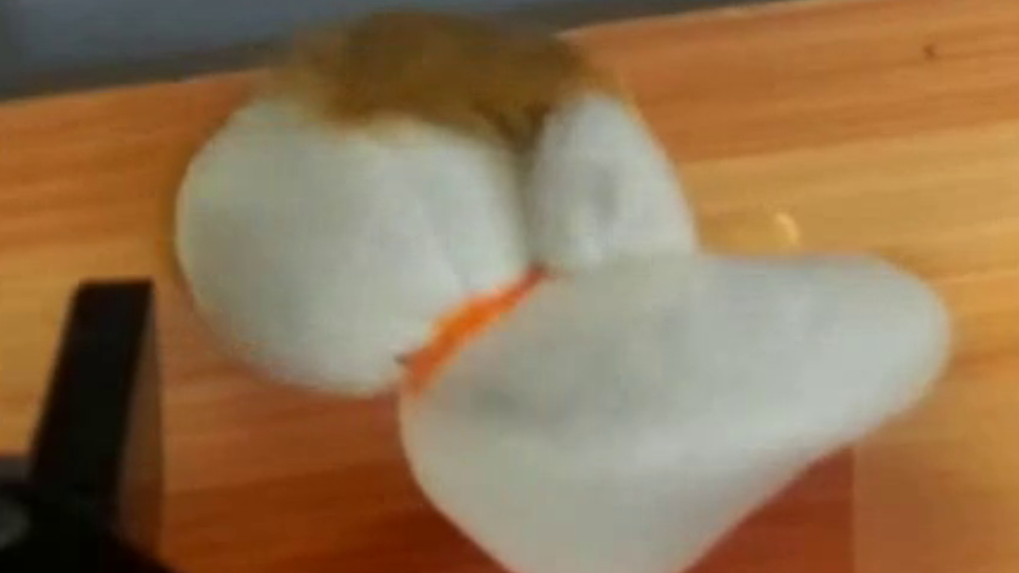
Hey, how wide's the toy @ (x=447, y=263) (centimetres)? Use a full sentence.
The width of the toy @ (x=447, y=263) is 3.6cm.
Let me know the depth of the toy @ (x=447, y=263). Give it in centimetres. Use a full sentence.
The scene depth at the toy @ (x=447, y=263) is 14.9cm.
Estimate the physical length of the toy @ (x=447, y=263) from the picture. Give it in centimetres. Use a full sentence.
Physically, the toy @ (x=447, y=263) is about 6.1cm in length.
